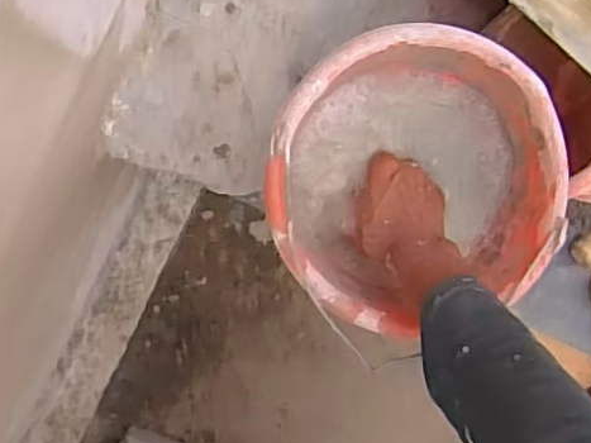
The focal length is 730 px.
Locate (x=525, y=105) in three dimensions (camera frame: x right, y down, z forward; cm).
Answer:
(18.6, -9.4, 56.9)

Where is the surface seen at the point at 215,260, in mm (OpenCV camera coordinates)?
(-181, 87, 1708)

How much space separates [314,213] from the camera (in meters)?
0.604

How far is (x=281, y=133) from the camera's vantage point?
0.532m

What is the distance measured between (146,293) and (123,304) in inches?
2.05

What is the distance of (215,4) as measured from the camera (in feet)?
2.099

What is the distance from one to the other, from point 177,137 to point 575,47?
13.91 inches

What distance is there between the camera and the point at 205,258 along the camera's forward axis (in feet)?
5.594

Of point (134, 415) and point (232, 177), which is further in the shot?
point (134, 415)

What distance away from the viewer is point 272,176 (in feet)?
1.780

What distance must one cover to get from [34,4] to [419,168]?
0.357m

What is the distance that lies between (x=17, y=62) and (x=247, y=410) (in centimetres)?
150.2

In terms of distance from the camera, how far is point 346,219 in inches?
23.45

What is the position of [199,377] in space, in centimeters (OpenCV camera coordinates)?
(-21.9, 36.0, 173.2)

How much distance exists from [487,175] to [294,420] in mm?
1253

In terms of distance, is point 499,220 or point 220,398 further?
point 220,398

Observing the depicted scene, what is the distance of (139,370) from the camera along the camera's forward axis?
170.1 centimetres

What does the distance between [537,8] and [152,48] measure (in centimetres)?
33.7

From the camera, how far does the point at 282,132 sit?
20.93 inches

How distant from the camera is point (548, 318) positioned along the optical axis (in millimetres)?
765

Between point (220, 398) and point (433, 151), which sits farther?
point (220, 398)
